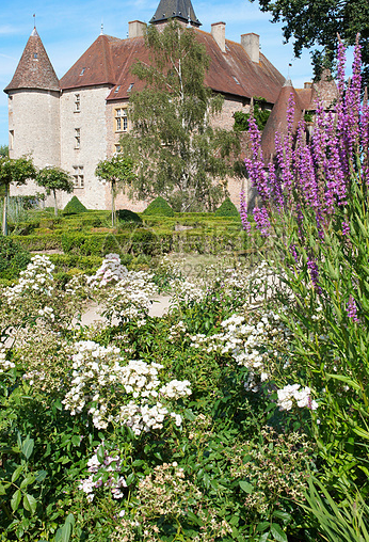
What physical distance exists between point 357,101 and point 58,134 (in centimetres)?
3247

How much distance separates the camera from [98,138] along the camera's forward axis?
1232 inches

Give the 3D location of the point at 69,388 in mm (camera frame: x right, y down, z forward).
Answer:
(-633, 650, 2959)

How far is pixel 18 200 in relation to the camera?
23.8 m

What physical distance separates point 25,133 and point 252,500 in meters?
32.3

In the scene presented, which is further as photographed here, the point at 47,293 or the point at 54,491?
the point at 47,293

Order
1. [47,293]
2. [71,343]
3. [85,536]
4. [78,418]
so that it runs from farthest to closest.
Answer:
[47,293] → [71,343] → [78,418] → [85,536]

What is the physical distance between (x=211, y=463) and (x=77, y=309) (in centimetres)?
205

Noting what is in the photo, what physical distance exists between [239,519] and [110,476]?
597 millimetres

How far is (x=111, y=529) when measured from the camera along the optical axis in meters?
2.39

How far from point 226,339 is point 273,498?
3.90 ft

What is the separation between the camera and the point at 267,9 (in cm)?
1727

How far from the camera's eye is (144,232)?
11.9m

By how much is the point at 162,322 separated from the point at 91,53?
32.4m

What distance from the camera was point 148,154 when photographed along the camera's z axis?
25177 mm

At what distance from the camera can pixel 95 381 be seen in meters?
2.68

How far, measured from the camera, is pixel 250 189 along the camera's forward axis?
2373cm

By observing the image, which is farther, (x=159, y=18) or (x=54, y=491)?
(x=159, y=18)

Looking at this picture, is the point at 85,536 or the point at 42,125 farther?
the point at 42,125

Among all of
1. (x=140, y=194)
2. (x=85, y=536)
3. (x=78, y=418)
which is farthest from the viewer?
(x=140, y=194)

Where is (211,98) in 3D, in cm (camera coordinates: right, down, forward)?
(135, -854, 2584)

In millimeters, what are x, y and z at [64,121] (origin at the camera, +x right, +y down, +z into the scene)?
(-7455, -9320, 32643)

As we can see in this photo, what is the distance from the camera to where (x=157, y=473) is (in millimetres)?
2206
